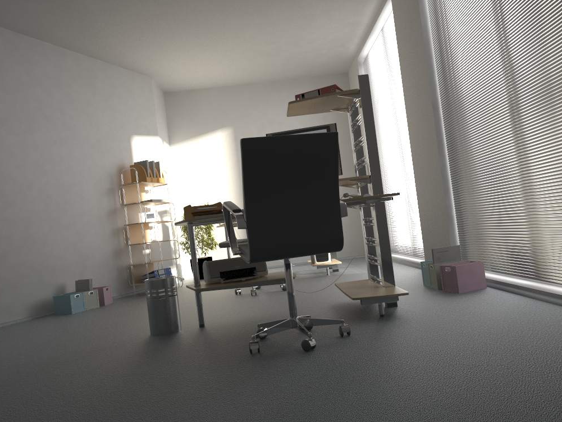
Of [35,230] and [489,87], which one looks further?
[35,230]

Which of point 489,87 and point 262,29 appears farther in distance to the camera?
point 262,29

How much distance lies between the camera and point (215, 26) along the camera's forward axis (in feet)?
18.7

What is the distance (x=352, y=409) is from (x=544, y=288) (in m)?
1.99

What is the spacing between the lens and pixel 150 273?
630cm

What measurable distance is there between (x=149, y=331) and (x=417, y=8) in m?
3.60

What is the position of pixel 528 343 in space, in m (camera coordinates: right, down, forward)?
(1.04, 0.56, 2.11)

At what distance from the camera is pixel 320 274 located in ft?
19.6

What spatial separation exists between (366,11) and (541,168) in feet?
11.7

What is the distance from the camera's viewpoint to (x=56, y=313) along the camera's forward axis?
16.8ft

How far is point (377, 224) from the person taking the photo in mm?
3311

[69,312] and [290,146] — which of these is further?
[69,312]

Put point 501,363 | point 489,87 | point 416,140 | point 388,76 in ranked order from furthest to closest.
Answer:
point 388,76, point 416,140, point 489,87, point 501,363

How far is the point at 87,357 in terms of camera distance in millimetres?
2882

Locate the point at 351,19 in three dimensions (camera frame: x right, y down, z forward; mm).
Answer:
(843, -2294, 5989)

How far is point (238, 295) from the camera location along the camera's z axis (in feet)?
16.0

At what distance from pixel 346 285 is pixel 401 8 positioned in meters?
2.97

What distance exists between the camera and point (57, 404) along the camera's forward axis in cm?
204

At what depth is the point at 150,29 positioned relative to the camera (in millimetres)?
5578

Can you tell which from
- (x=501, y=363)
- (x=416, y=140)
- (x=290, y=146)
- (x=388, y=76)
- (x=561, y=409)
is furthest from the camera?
(x=388, y=76)

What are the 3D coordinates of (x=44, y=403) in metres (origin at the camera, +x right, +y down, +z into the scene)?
(-0.99, 0.80, 2.07)

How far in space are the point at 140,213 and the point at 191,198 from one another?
1893 mm

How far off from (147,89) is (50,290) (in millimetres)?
3208
